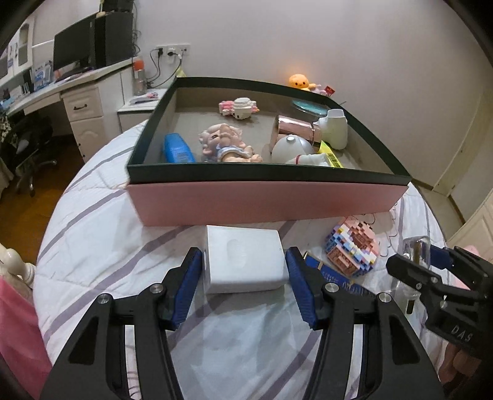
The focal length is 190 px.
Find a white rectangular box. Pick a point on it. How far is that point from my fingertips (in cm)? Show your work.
Where the fingertips would meet: at (241, 252), depth ≈ 13.1 cm
White rectangular box: at (243, 261), depth ≈ 10.3 cm
Forward = object depth - fingertip depth = 10.3 - 13.1 = -2.8 cm
Right of the fingertips ≈ 0.1 cm
Down from the fingertips ≈ -0.2 cm
Distance = sqrt(forward^2 + right^2 + down^2) = sqrt((-2.8)^2 + 0.1^2 + (-0.2)^2) = 2.8 cm
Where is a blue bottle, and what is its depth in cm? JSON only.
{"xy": [177, 147], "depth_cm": 17.3}
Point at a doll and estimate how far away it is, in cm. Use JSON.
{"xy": [228, 145], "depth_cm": 15.7}
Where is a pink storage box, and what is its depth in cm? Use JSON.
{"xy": [267, 200], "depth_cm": 13.4}
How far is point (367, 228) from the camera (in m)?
0.141
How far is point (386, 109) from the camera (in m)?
1.154
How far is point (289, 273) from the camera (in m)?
0.104
